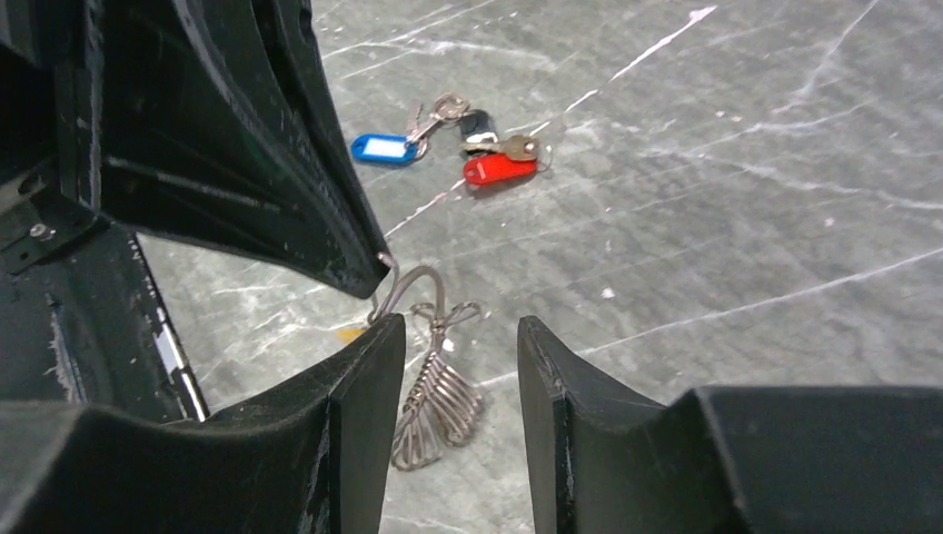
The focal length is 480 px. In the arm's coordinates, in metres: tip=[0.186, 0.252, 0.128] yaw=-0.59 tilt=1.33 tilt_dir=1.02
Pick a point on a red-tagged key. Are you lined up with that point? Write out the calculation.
Red-tagged key: at (489, 169)
Where the gripper would land if it went straight down: (508, 397)
Offset right in the picture ~ -0.007 m
Offset up in the picture ~ 0.140 m
Picture right, in the arm's axes = (cos(yaw), sin(yaw)) = (cos(-0.59), sin(-0.59)) = (0.831, -0.556)
Picture up, in the arm's axes = (-sin(yaw), cos(yaw)) = (0.556, 0.831)
Move = offset right * picture right + offset up * picture up = -0.007 * (0.831, -0.556) + 0.140 * (0.556, 0.831) = (0.072, 0.120) m
Goal = tip + move = (0.186, 0.252) + (0.072, 0.120) = (0.258, 0.372) m
Length of the move = sqrt(0.072**2 + 0.120**2) = 0.140 m
Lined up (within 0.02 m)? 0.140 >= 0.02, so no
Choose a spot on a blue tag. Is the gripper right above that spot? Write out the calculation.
Blue tag: at (375, 149)
Where the gripper would land if it went straight down: (508, 397)
Offset right in the picture ~ -0.087 m
Offset up in the picture ~ 0.168 m
Picture right, in the arm's axes = (cos(yaw), sin(yaw)) = (cos(-0.59), sin(-0.59)) = (0.831, -0.556)
Picture up, in the arm's axes = (-sin(yaw), cos(yaw)) = (0.556, 0.831)
Move = offset right * picture right + offset up * picture up = -0.087 * (0.831, -0.556) + 0.168 * (0.556, 0.831) = (0.021, 0.188) m
Goal = tip + move = (0.186, 0.252) + (0.021, 0.188) = (0.207, 0.440) m
Length of the move = sqrt(0.021**2 + 0.188**2) = 0.189 m
Lined up (within 0.02 m)? 0.189 >= 0.02, so no
